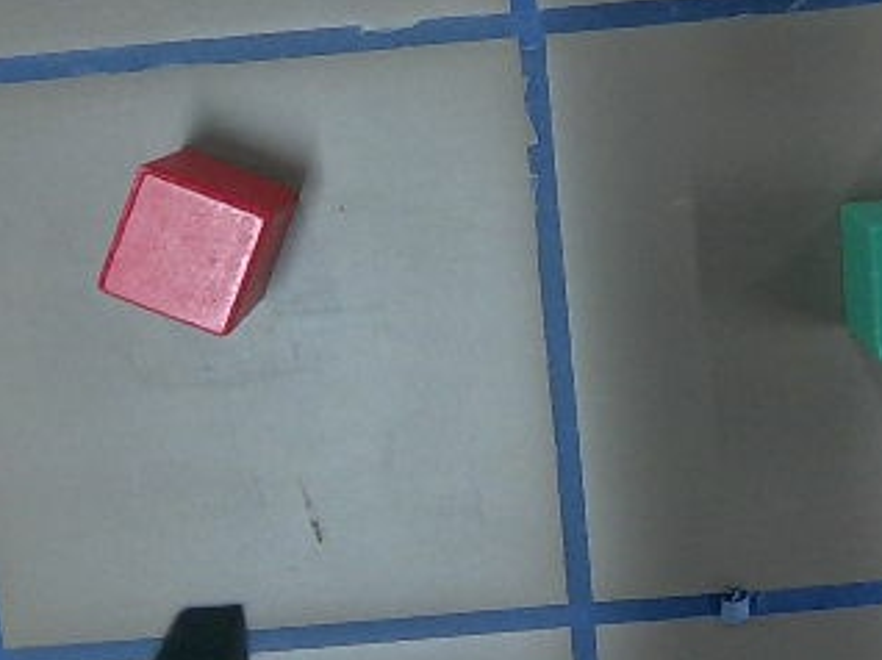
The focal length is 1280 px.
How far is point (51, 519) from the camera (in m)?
0.506
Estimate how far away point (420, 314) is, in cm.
49.2
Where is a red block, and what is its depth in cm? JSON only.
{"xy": [201, 228], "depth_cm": 43.9}
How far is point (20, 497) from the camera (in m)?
0.505
